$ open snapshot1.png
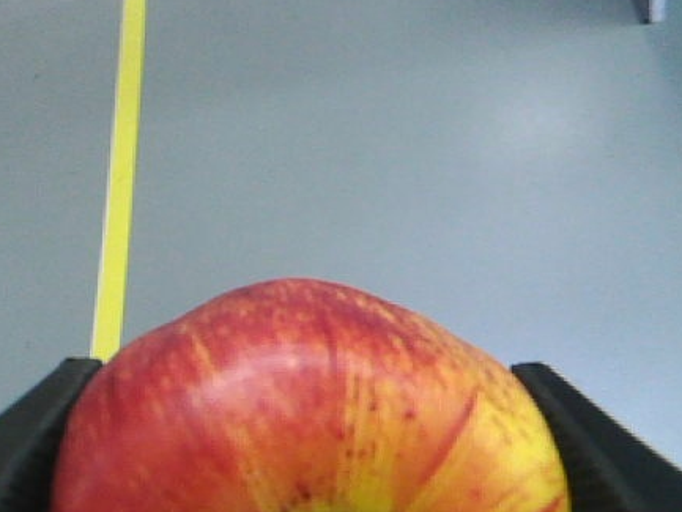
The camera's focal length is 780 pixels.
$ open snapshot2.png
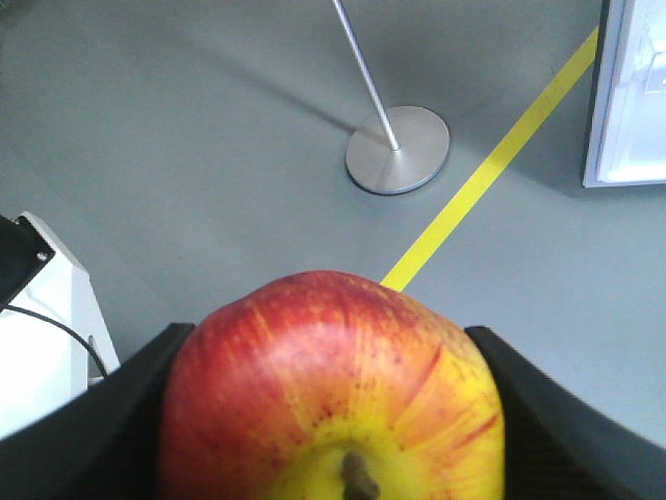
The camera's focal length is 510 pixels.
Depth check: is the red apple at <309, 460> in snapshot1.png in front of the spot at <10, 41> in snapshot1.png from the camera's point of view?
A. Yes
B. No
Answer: A.
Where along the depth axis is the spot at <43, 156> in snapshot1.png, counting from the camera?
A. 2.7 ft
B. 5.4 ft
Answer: B.
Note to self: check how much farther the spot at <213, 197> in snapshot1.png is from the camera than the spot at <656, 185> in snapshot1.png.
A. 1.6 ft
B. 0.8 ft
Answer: B.
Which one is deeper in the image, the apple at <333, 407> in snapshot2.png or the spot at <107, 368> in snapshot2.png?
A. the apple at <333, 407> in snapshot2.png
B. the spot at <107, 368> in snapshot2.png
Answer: B.
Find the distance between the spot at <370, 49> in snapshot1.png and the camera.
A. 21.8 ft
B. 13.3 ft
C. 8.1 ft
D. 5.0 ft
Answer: D.
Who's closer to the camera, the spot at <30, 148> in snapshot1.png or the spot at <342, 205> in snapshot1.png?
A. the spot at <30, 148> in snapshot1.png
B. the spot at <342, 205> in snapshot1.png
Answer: B.
